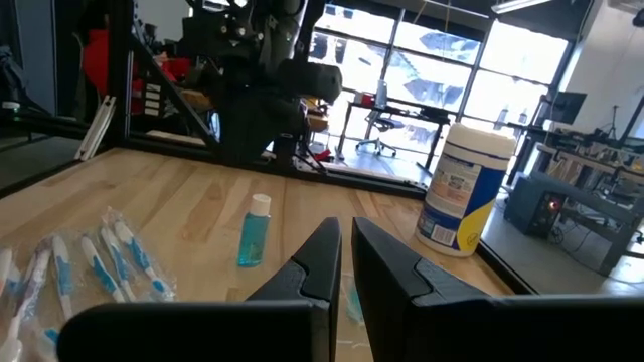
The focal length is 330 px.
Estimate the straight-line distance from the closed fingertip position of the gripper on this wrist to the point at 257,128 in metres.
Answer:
0.244

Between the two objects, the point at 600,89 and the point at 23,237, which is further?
the point at 600,89

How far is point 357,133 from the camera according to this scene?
4.288m

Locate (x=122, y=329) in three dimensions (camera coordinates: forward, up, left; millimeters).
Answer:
(34, -16, 21)

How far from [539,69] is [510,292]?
476.1 centimetres

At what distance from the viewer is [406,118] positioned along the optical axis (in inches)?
168.39

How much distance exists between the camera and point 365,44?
169.37 inches

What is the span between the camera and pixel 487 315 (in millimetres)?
38

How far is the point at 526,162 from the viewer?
378.0 centimetres

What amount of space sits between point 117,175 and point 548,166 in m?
4.108

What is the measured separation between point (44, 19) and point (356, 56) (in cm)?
324.5

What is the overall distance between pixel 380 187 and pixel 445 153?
0.268 m

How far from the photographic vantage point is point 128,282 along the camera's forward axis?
1.088 feet

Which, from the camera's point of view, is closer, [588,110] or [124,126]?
[124,126]

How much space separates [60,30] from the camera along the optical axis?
2.889 meters

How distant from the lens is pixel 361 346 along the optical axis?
32.3cm

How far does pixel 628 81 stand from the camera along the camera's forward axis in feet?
11.272

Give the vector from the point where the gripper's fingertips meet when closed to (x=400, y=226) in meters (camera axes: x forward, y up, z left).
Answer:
(0.516, -0.072, -0.145)

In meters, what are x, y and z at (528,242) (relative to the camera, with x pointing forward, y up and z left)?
(3.036, -0.592, -1.952)

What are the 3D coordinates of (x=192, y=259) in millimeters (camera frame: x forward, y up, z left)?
(396, -97, 153)

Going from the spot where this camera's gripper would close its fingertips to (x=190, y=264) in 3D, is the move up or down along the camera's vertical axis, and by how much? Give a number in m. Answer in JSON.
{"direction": "down", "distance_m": 0.083}

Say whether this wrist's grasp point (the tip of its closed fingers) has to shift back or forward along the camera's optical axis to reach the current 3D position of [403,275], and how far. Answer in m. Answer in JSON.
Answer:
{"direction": "back", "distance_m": 0.042}

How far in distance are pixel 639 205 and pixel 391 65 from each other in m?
2.936

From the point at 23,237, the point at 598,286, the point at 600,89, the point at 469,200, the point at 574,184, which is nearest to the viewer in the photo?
the point at 23,237

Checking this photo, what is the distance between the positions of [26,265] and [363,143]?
13.571 ft

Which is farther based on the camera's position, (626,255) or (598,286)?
(626,255)

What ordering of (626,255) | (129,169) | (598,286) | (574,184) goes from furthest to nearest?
(574,184) → (626,255) → (598,286) → (129,169)
